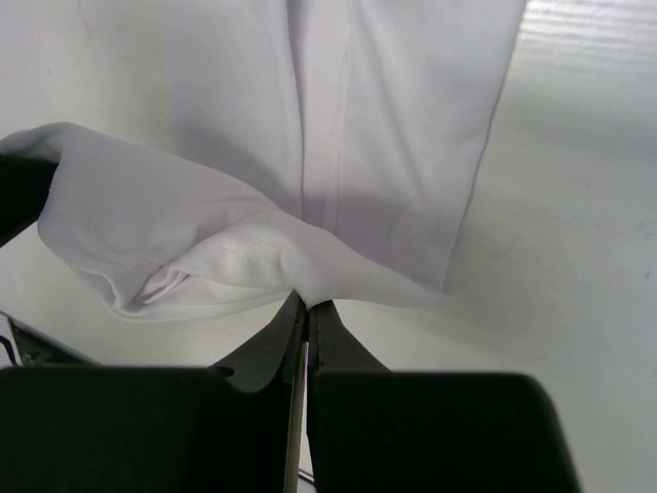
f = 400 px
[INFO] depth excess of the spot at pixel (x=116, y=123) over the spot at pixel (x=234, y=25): 75mm
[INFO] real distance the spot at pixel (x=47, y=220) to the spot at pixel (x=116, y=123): 185mm
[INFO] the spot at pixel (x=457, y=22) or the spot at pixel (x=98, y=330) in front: the spot at pixel (x=457, y=22)
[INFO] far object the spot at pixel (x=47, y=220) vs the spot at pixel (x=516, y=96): the spot at pixel (x=516, y=96)
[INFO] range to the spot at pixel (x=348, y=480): 29mm
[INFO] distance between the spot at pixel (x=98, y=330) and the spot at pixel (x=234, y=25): 390mm
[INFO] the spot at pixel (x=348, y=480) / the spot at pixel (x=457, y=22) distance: 231mm
